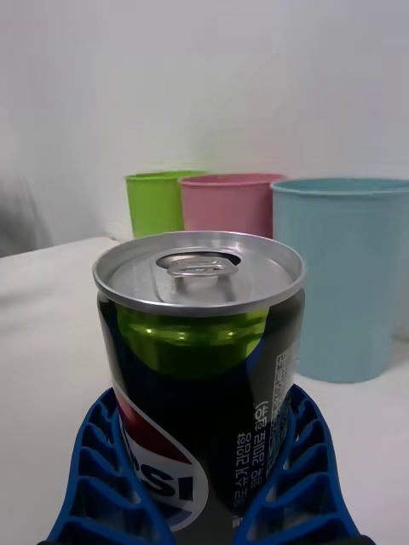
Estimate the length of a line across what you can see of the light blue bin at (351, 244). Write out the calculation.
Real size ~ 26.2 cm
Edge pixels: (340, 179), (340, 381)
Apparent size = 381 - 179 = 202 px
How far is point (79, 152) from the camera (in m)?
1.060
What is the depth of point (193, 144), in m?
0.676
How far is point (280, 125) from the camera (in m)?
0.522
